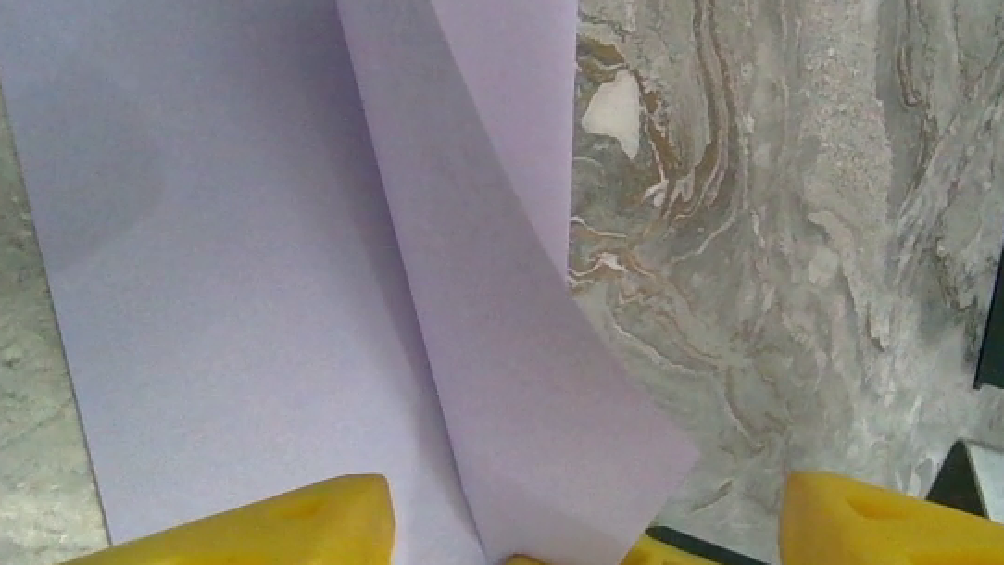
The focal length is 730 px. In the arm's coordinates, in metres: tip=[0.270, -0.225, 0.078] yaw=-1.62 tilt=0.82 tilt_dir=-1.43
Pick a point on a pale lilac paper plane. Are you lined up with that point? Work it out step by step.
Pale lilac paper plane: at (251, 356)
Spot straight below the gripper: (338, 360)
Gap right in the picture ~ -0.015 m
Gap up in the picture ~ 0.006 m
Picture right, in the arm's axes = (cos(yaw), sin(yaw)) = (cos(-1.62), sin(-1.62)) = (-0.049, -0.999)
Picture up, in the arm's axes = (-sin(yaw), cos(yaw)) = (0.999, -0.049)
Move = gap right * picture right + gap up * picture up = -0.015 * (-0.049, -0.999) + 0.006 * (0.999, -0.049) = (0.007, 0.015) m
Target = tip + move = (0.270, -0.225) + (0.007, 0.015) = (0.277, -0.210) m
Distance to move = sqrt(0.007**2 + 0.015**2) = 0.017 m
Lined up (within 0.02 m)? 0.017 < 0.02, so yes
